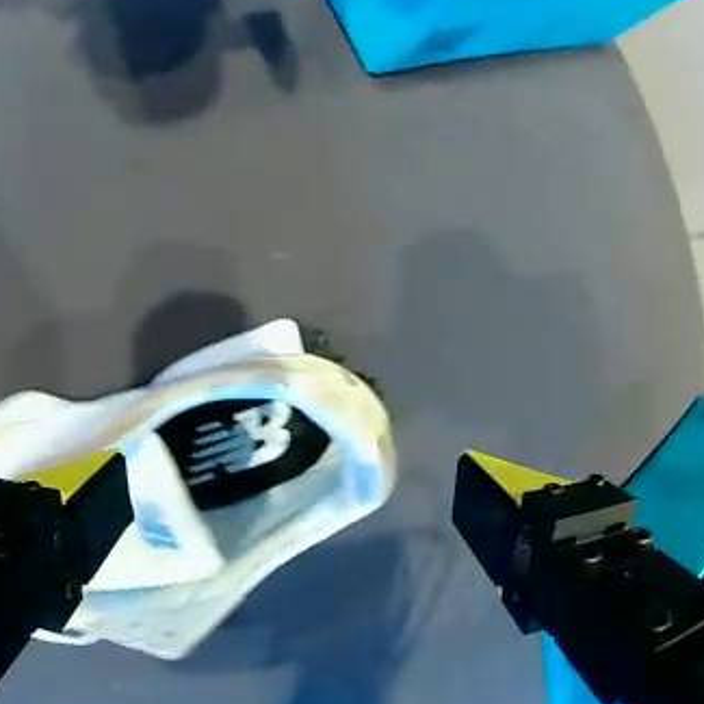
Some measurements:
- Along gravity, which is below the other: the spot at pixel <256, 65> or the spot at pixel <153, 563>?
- the spot at pixel <256, 65>
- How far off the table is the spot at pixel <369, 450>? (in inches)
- about 4.5 inches
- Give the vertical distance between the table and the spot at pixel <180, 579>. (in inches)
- about 3.5 inches
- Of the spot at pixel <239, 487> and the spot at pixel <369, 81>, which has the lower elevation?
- the spot at pixel <369, 81>
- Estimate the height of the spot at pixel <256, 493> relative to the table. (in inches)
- about 1.8 inches
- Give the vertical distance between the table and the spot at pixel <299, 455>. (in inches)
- about 1.8 inches
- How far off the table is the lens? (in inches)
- about 10.0 inches
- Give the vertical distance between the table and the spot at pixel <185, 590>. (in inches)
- about 3.5 inches
